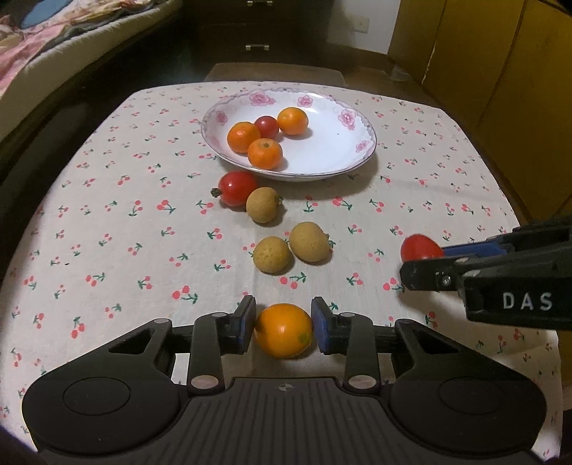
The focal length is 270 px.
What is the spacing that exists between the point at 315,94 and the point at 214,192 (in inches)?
8.09

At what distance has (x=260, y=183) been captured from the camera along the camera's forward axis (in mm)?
245

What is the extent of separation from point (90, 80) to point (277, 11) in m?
0.794

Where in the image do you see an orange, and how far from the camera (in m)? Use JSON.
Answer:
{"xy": [284, 329], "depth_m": 0.138}

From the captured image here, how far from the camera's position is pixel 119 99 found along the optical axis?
1.352 feet

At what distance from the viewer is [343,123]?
300 millimetres

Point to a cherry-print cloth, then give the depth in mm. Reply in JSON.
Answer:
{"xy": [125, 222], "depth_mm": 210}

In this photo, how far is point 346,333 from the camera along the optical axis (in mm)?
103

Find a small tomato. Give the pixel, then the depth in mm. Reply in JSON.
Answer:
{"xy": [266, 126], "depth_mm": 266}

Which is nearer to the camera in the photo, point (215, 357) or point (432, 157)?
point (215, 357)

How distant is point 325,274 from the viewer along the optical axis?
201mm

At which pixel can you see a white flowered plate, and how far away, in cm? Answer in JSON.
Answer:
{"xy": [336, 157], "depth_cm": 27.5}

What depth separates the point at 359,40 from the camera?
1141 mm

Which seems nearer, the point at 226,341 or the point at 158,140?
the point at 226,341

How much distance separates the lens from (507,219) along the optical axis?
0.844 feet

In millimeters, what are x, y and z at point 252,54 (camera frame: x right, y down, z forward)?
(-132, -752, 883)

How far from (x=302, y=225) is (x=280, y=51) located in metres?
1.017

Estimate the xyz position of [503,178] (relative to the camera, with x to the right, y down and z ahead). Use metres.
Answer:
(0.671, -0.193, 0.602)

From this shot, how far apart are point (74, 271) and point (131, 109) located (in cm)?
28.9

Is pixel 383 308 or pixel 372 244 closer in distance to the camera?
pixel 383 308

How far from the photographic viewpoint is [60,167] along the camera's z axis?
25.1 cm
